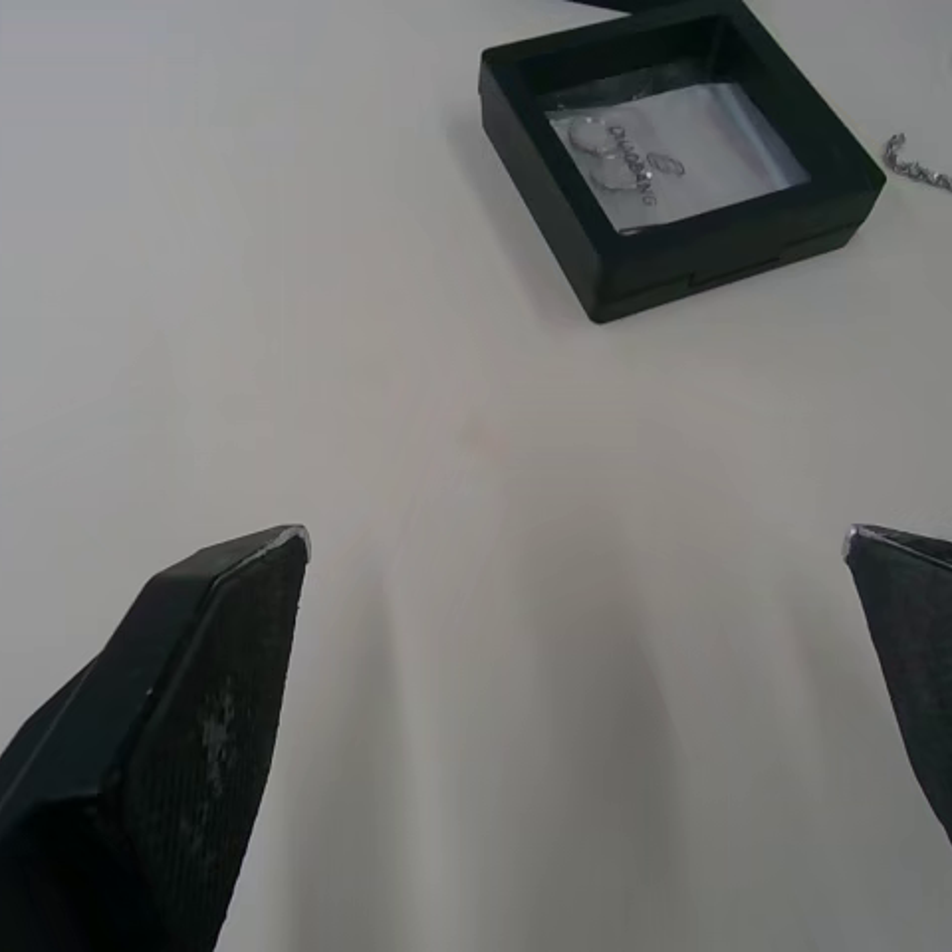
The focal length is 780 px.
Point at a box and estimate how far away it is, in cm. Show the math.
Location: (609, 197)
Endpoints: (522, 193), (821, 98)
Apparent size = √((821 - 522)² + (193 - 98)²) = 314 px
True size ≈ 7.3 cm
Depth = focal length × true size / apparent size = 780 × 7.3 / 314 = 18.1 cm
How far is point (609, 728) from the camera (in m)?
0.135
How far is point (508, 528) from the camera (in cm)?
15.1
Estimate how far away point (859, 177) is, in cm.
17.0
